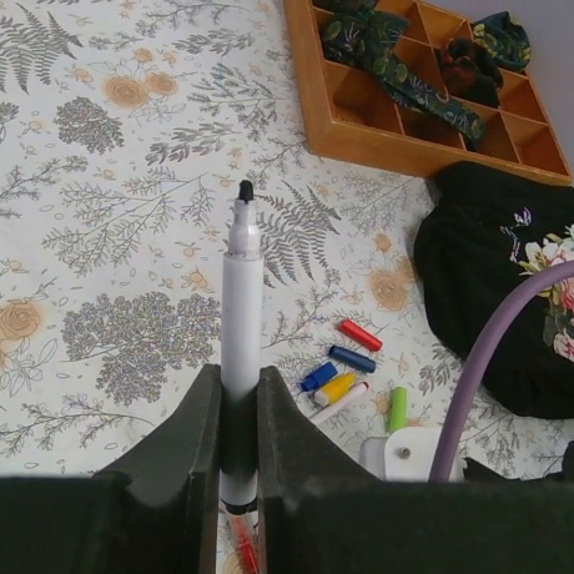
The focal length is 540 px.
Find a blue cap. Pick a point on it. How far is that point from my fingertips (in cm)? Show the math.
Where the fingertips would meet: at (240, 375), depth ≈ 14.9 cm
Blue cap: at (351, 358), depth ≈ 46.0 cm
Ahead = object depth − fingertip depth = 46.0 − 14.9 = 31.1 cm
Right of the fingertips ≈ 9.0 cm
Down from the fingertips ≈ 2.7 cm
Distance = √(ahead² + right² + down²) = √(31.1² + 9.0² + 2.7²) = 32.5 cm
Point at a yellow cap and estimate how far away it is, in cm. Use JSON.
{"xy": [330, 393], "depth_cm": 43.2}
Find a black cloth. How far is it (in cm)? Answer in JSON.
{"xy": [509, 225], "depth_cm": 57.8}
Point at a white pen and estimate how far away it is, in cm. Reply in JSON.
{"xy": [241, 265], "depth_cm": 11.4}
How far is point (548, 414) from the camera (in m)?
0.517
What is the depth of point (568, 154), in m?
0.753
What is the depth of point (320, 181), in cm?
55.1
